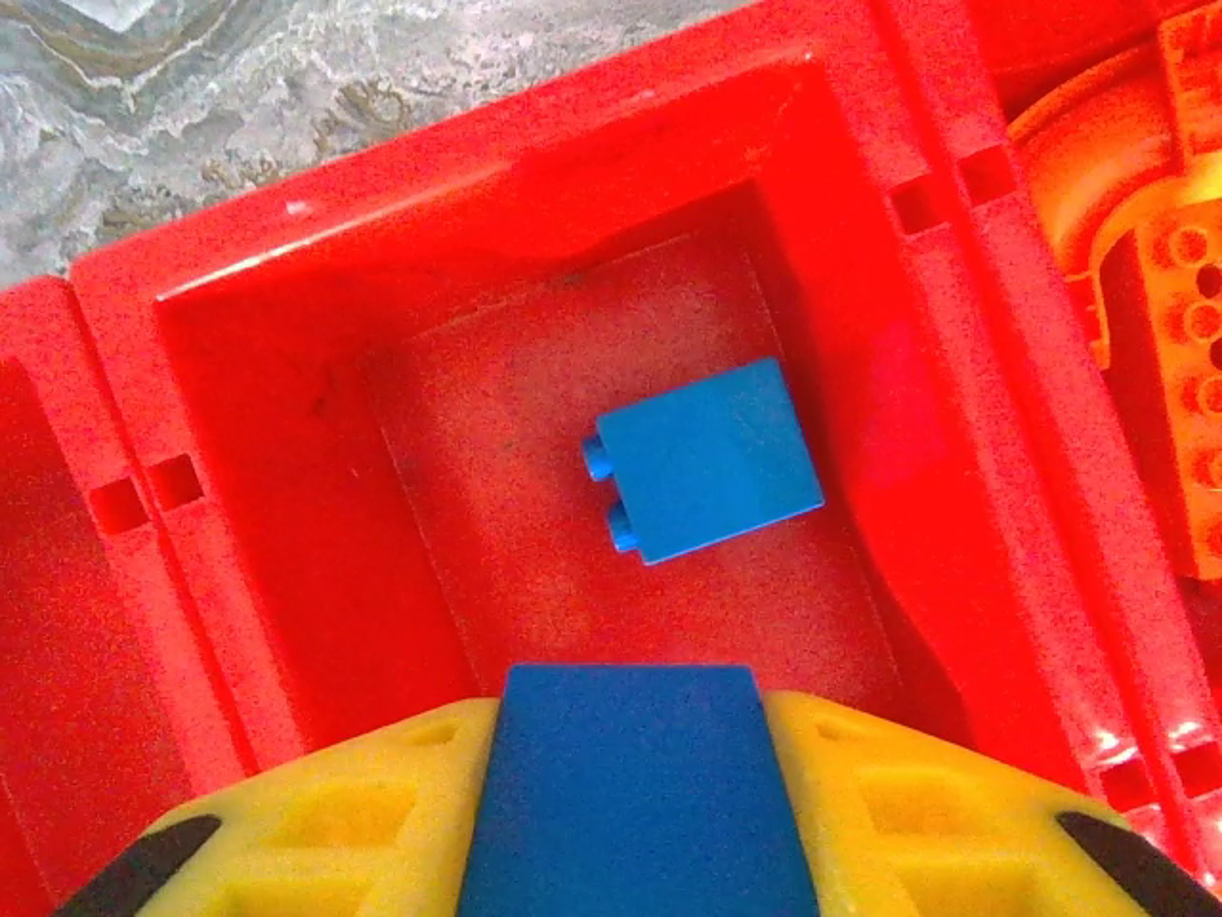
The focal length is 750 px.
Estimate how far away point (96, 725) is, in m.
0.184
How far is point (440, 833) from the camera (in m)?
0.062
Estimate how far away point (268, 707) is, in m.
0.105
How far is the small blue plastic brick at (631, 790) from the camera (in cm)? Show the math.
Physical size: about 3.0 cm
Edges: (484, 790), (785, 790)
Size in the image = 785 - 484 = 301 px
Distance = focal length * physical size / size in the image = 750 * 3.0 / 301 = 7.5 cm
